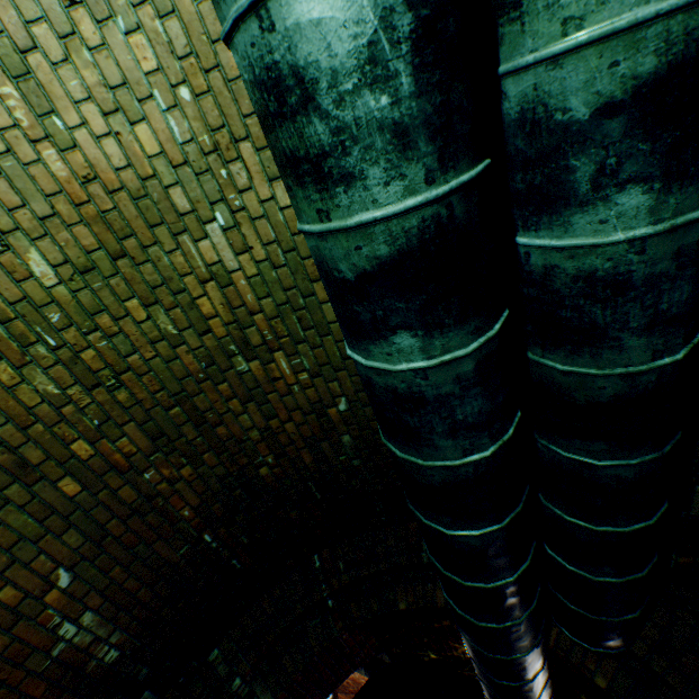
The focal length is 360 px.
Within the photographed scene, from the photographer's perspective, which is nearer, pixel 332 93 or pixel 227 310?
pixel 332 93

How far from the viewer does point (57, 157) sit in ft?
5.92

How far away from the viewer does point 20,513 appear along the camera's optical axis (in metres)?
2.12

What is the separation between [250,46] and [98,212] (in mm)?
1601

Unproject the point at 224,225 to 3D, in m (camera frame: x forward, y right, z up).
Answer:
(2.11, -0.74, 0.73)

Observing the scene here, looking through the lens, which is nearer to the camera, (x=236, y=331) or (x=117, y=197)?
(x=117, y=197)

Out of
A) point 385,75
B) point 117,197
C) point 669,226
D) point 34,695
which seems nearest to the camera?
point 385,75

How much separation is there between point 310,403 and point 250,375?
0.52 m

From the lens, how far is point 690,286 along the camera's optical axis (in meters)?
1.13

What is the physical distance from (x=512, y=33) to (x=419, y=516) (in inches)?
74.5

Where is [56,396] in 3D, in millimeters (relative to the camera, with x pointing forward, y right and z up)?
(2141, -1758, -284)

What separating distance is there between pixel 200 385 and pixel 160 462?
2.12 feet

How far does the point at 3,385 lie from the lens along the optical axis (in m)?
1.98

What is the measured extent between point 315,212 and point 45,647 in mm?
3152

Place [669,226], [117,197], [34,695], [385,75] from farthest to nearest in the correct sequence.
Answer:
[34,695] > [117,197] > [669,226] > [385,75]

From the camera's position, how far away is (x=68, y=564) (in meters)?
2.32

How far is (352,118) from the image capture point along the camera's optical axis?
32.7 inches

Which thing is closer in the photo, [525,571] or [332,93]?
[332,93]

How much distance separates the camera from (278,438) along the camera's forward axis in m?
2.94

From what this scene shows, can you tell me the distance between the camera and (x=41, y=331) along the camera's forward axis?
2.02 m

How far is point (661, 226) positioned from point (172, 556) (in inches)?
138

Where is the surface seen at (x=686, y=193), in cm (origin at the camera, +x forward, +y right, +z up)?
(98, 91, 42)

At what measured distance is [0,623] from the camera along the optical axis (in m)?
2.07
